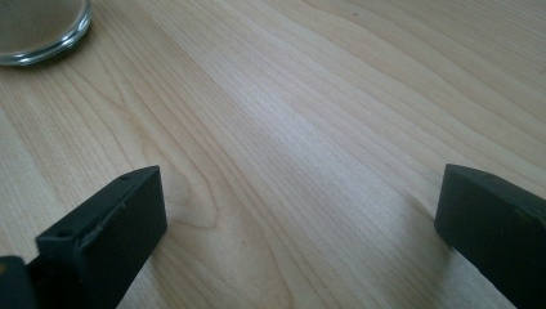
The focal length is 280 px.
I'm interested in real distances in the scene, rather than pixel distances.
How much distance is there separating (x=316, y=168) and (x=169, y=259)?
77mm

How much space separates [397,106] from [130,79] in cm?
15.3

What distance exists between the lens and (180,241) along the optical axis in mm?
121

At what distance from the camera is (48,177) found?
13.4 cm

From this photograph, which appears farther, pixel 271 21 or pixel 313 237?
pixel 271 21

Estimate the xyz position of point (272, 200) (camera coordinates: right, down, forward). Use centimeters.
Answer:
(0.0, 2.1, 13.0)

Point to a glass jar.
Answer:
[40, 28]

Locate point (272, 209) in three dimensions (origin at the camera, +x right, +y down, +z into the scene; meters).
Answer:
(0.000, 0.025, 0.128)

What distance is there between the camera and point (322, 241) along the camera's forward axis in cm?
12.2

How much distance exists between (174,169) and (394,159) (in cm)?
11.0

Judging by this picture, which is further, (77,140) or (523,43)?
(523,43)

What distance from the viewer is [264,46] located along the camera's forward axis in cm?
17.5

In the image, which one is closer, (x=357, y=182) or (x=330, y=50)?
(x=357, y=182)

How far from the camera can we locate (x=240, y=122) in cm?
14.9

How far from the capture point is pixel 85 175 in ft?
0.442

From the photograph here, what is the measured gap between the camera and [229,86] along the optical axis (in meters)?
0.160

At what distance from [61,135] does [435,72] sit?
0.700 feet

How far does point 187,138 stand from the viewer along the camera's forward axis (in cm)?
14.5
